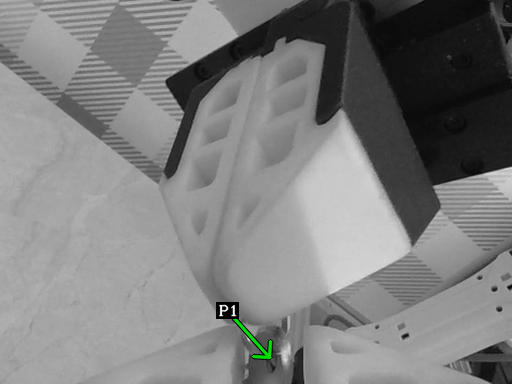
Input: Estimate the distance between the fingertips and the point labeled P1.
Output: 0.012 m
